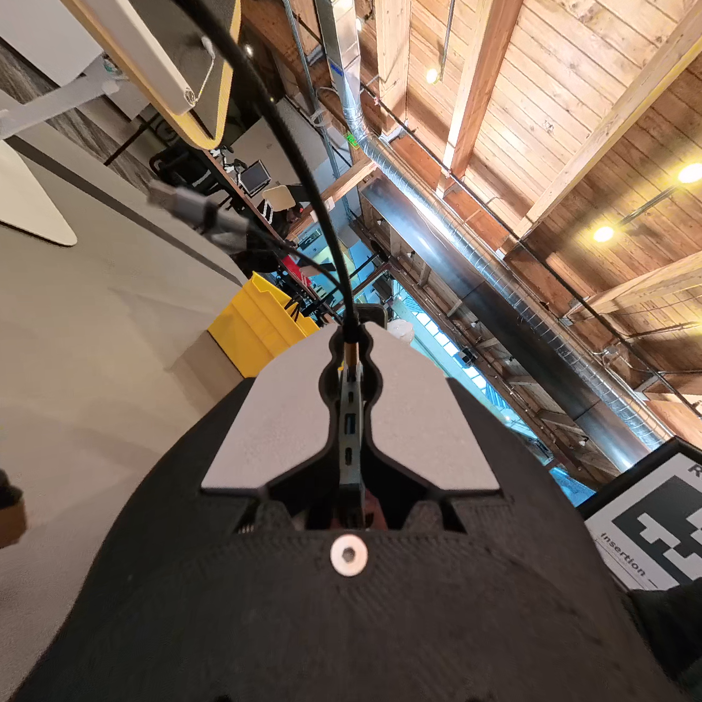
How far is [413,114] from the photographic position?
4.176 metres

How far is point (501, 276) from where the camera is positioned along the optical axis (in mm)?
3841

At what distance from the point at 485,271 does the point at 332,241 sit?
434.2 cm

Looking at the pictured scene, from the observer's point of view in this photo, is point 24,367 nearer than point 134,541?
No

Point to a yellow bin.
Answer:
(258, 330)

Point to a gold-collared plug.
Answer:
[351, 353]

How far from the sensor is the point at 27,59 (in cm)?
300.7

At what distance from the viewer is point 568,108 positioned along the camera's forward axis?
2.530 m

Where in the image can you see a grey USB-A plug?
[182,205]

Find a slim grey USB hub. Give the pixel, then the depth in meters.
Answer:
(350,437), 0.127 meters

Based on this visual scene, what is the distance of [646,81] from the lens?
1.728m

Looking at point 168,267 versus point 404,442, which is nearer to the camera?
point 404,442

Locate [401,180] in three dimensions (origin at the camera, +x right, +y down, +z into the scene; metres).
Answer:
(0.708, -2.383, 4.115)

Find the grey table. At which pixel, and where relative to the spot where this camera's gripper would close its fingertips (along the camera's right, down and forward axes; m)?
(95,361), offset (-0.182, 0.017, 0.066)

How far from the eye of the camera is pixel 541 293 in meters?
4.142

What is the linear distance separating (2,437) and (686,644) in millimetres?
522

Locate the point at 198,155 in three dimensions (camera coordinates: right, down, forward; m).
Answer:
(-1.186, -1.515, 2.287)

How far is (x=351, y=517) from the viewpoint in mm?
112

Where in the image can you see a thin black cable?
[304, 182]

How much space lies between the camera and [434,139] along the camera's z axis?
4.183m

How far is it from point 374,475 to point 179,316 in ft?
1.229

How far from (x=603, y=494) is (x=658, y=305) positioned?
3.731m

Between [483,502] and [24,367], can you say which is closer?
[483,502]
